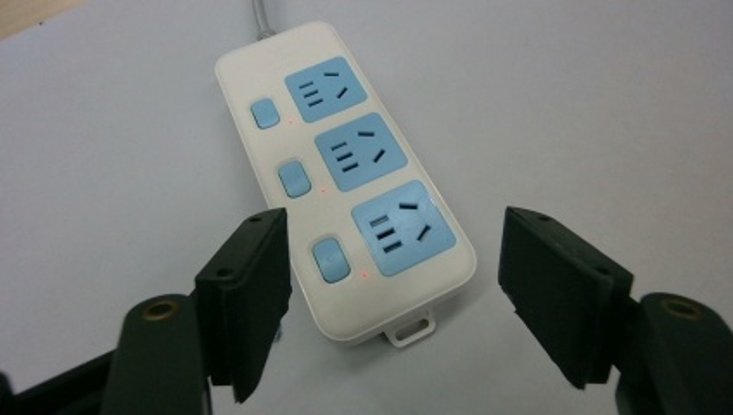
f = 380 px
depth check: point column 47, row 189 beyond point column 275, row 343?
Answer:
Yes.
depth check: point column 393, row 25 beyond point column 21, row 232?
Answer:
Yes.
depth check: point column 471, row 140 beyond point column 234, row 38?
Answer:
No.
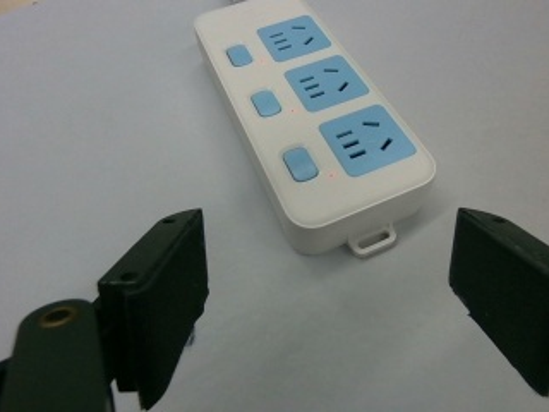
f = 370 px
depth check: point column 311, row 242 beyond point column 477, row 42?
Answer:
No.
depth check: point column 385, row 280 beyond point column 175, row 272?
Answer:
Yes.
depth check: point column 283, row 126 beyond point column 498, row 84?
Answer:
No.
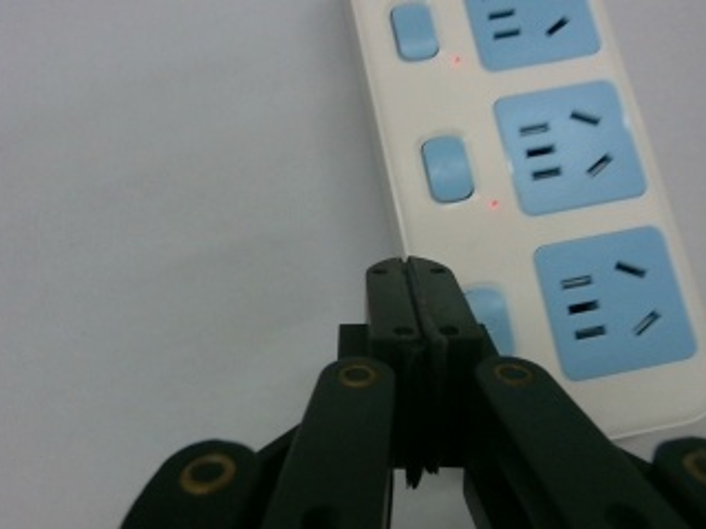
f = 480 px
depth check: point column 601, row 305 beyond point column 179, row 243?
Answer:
No.
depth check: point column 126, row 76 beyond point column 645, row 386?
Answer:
Yes.
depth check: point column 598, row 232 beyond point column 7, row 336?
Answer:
No.
